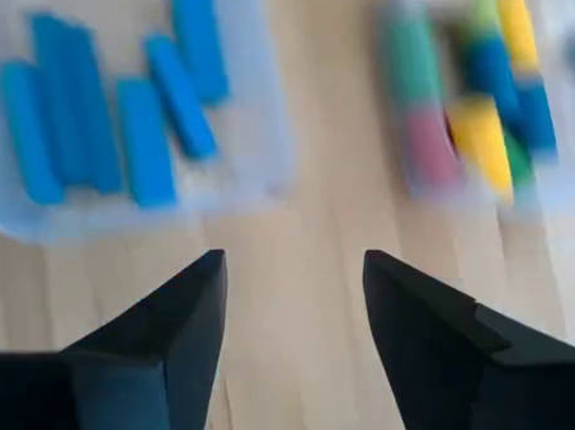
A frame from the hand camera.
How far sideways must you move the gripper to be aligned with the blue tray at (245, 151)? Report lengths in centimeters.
left 2.0 cm
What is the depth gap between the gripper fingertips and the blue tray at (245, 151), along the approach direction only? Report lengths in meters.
~0.175 m
